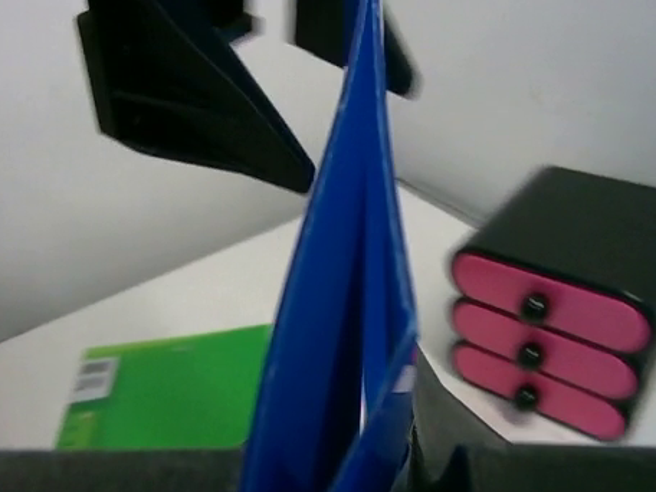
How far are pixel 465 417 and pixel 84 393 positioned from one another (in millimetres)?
660

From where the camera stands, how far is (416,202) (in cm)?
95.4

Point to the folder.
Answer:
(343, 321)

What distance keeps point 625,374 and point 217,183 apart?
71.7cm

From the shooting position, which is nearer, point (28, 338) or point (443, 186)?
point (28, 338)

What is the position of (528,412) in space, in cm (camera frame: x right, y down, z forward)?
(20.2, 16.8, 54.9)

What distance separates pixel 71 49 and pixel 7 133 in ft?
0.458

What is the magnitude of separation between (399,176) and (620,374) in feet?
2.325

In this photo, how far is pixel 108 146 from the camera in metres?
0.869

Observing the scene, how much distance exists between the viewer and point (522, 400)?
0.530m

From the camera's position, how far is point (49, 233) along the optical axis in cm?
87.5

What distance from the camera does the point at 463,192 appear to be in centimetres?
96.2

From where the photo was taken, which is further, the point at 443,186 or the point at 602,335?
the point at 443,186

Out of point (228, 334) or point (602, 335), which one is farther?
point (228, 334)

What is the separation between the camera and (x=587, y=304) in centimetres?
44.9

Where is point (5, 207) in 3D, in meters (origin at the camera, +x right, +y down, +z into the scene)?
(-0.450, -0.053, 0.831)

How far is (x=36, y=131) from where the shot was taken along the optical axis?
81.1 cm

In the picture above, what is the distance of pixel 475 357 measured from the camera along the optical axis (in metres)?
0.571
